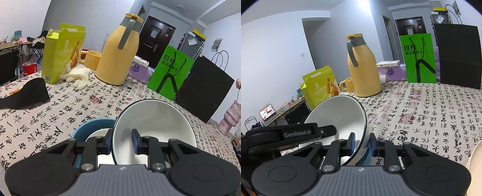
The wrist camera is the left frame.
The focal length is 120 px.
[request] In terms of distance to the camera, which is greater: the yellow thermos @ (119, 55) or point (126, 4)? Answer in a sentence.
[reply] It would be point (126, 4).
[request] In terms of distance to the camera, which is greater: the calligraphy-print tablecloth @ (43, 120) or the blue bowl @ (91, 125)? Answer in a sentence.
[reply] It would be the calligraphy-print tablecloth.
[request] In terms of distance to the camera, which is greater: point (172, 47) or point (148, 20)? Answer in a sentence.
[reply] It would be point (148, 20).
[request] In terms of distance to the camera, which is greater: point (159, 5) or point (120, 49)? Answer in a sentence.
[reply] It would be point (159, 5).
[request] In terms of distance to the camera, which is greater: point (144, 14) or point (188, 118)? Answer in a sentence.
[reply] It would be point (144, 14).
